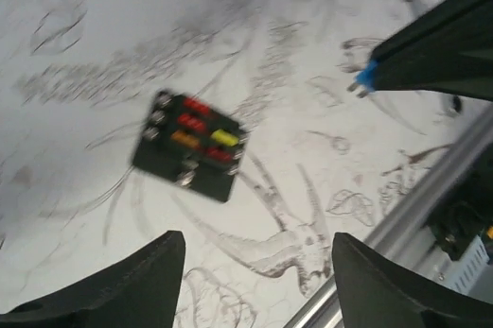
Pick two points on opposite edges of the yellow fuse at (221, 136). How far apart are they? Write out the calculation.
Actual size ≈ 2.1 cm
Endpoints: (213, 132), (237, 144)
Size in pixels = √((237 - 213)² + (144 - 132)²) = 27 px
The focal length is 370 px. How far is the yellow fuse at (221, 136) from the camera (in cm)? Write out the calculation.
Distance = focal length × actual size / size in pixels = 370 × 2.1 / 27 = 28.8 cm
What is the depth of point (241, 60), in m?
0.347
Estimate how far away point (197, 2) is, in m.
0.331
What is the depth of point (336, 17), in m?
0.413
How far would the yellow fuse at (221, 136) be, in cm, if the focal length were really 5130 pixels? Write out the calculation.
Distance = focal length × actual size / size in pixels = 5130 × 2.1 / 27 = 399.0 cm
